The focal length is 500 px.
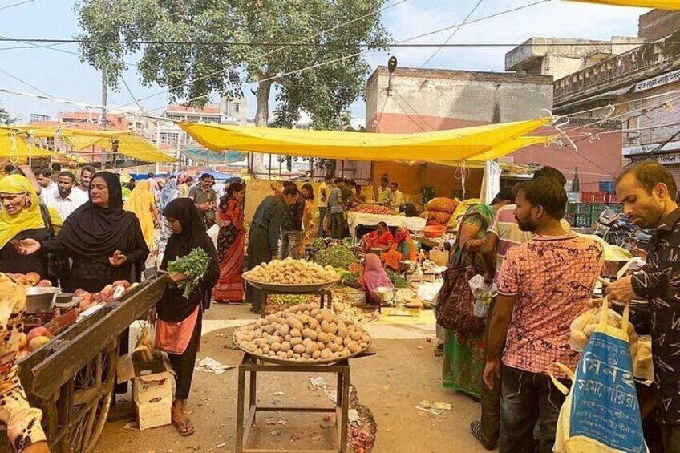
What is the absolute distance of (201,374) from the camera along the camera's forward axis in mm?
5141

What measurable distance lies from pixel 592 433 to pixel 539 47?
1023 inches

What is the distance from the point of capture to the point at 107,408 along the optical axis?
3.58 metres

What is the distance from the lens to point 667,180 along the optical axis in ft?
7.32

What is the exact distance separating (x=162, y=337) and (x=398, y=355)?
116 inches

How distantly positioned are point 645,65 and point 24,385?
781 inches

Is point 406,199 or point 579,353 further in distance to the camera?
point 406,199

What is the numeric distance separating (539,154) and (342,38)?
9137mm

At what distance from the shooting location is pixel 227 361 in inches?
218

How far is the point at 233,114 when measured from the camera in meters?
70.4

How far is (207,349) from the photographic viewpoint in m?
5.92

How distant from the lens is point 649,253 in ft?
7.39

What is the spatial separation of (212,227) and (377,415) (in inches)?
216

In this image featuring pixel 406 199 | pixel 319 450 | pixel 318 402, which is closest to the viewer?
pixel 319 450

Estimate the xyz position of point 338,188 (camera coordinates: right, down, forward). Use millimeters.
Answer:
(-30, -974, 12766)

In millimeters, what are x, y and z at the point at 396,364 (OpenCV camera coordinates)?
(630, 1538, 5625)

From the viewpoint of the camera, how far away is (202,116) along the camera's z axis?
2279 inches

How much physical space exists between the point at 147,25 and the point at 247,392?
731 inches

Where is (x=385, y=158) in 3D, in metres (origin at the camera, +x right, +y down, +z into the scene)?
(0.73, -1.09, 8.10)

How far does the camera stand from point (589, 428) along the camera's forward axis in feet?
6.97

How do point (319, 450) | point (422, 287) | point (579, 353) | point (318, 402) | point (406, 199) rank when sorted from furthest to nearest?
point (406, 199) → point (422, 287) → point (318, 402) → point (319, 450) → point (579, 353)

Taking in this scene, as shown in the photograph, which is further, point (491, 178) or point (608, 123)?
point (608, 123)

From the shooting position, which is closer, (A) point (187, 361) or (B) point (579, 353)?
(B) point (579, 353)
